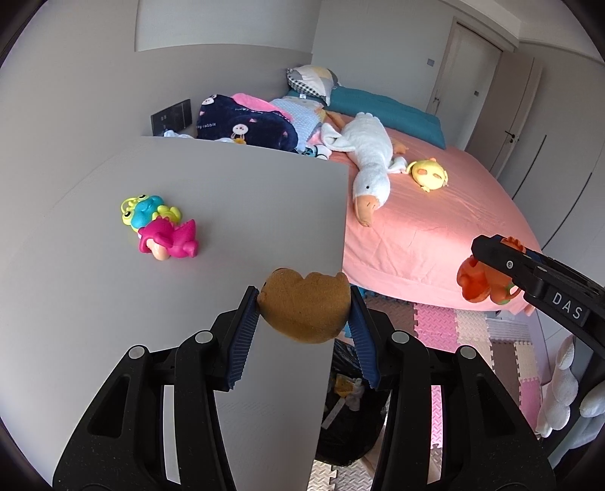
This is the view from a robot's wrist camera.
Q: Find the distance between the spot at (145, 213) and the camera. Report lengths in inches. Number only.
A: 8.6
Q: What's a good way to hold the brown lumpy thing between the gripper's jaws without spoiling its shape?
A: Grip it gently and evenly from both sides, since squeezing harder could dent it if it's soft.
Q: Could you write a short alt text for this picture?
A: A black gripper holds a lumpy brown object beside a grey tabletop with small colourful toys, with a pink-covered bed behind.
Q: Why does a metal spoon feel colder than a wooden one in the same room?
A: Metal conducts heat away from your hand faster than wood does, so it feels colder even at the same temperature.
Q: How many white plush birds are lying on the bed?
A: There is one white plush bird on the bed.
